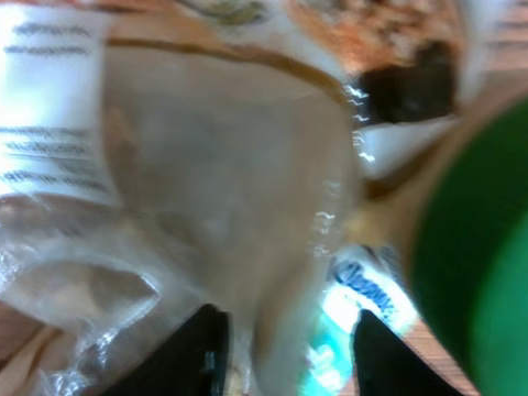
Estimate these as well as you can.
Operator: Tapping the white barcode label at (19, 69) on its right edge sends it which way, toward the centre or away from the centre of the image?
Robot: Away from the centre
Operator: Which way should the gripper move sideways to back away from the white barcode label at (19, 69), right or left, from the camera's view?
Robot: Right
